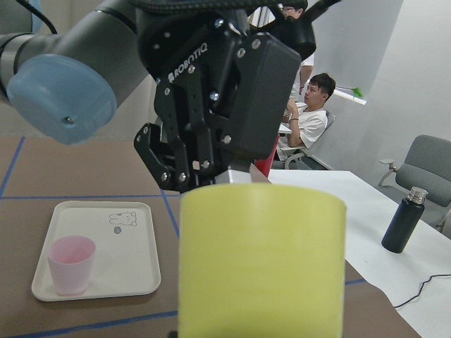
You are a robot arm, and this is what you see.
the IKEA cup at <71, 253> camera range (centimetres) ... 58.2
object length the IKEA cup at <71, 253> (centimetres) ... 10.1
